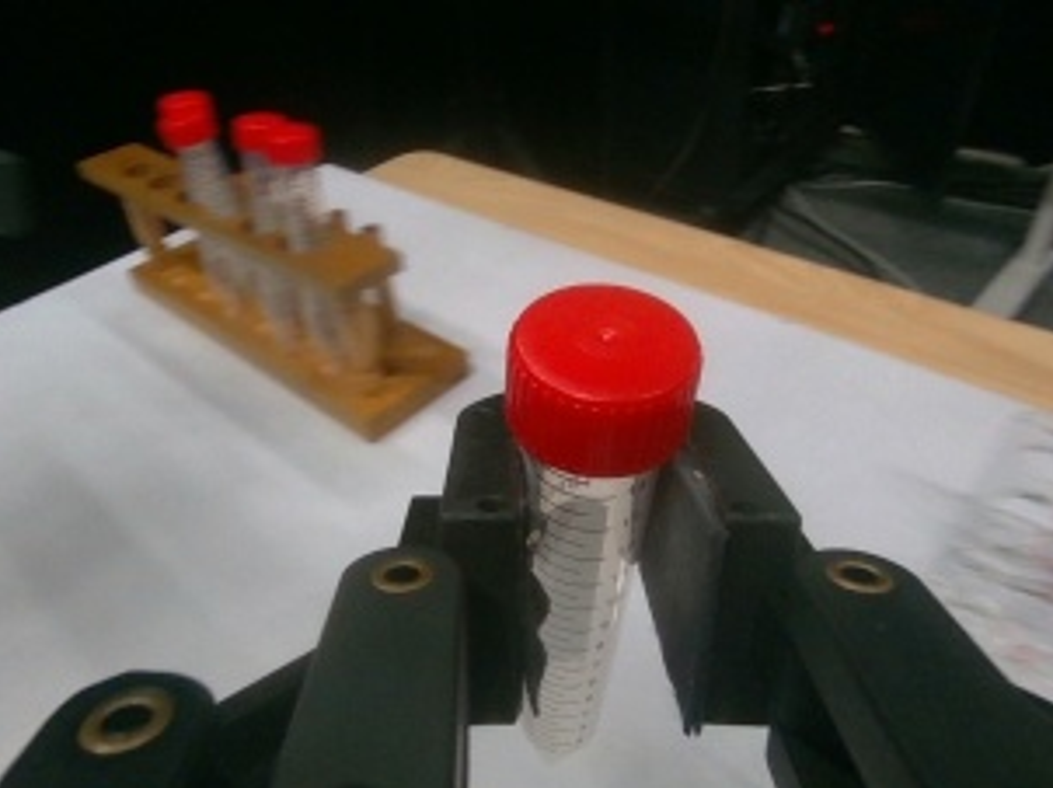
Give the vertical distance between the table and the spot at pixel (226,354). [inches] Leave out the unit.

0.0

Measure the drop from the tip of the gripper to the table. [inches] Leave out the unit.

6.2

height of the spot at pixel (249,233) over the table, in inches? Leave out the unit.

3.2

